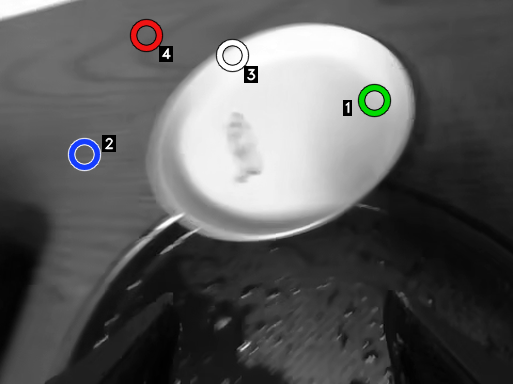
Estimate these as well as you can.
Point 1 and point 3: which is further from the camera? point 3
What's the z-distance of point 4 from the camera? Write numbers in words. thirty-seven centimetres
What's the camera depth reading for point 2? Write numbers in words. thirty-five centimetres
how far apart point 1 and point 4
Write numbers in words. twenty-six centimetres
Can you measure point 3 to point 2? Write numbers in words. eighteen centimetres
